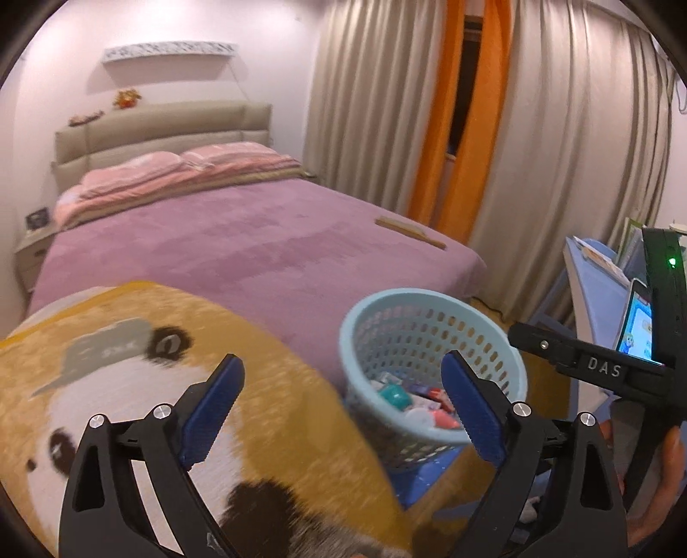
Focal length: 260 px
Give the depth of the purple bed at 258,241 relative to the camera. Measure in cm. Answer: 84 centimeters
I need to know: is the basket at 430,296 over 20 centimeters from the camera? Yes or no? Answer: yes
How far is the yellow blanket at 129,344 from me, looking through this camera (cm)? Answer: 20 centimeters
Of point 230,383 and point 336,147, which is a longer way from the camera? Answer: point 336,147
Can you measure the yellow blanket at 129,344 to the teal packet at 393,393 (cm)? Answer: 30 centimeters
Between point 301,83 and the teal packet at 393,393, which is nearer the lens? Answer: the teal packet at 393,393
